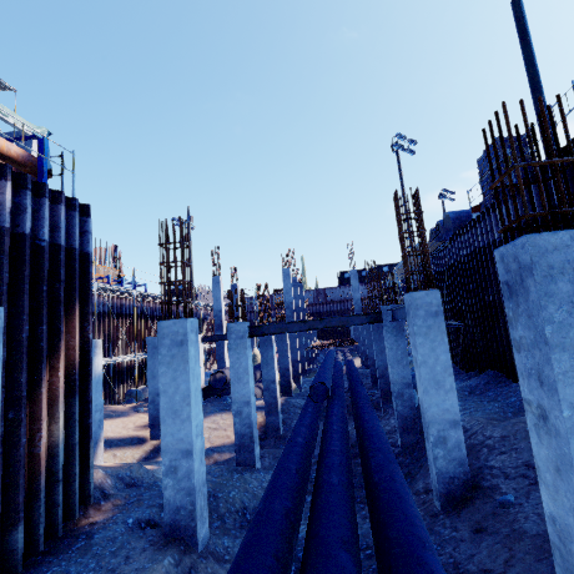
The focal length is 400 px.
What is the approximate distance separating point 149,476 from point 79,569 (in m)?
4.18

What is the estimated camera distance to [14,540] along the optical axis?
25.1 ft

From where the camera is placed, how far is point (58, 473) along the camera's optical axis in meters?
8.75

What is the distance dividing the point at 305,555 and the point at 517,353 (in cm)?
329

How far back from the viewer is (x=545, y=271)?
8.87 ft

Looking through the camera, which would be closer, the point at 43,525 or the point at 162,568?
the point at 162,568

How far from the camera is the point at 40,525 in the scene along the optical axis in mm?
8198

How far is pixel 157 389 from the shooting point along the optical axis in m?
18.5

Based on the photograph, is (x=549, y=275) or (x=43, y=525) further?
(x=43, y=525)

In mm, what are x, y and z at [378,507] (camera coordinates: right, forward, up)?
(1246, 5428, -2881)

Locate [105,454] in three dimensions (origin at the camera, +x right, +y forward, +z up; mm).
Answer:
(-6942, 17007, -6452)

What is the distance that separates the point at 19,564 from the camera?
7685 millimetres

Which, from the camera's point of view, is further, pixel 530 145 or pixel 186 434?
pixel 186 434

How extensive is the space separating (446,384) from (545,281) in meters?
5.21

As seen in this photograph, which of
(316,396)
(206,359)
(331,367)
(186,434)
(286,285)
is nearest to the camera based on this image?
(186,434)

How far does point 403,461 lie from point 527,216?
10578 millimetres

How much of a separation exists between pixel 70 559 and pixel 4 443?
2.29m

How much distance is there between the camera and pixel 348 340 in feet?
147

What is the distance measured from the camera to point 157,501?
9.79 meters

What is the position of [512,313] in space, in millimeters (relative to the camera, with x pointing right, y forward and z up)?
(1877, 3164, -218)

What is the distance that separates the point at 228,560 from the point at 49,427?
14.4ft

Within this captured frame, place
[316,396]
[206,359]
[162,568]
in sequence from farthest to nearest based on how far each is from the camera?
[206,359] → [316,396] → [162,568]

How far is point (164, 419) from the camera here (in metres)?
8.08
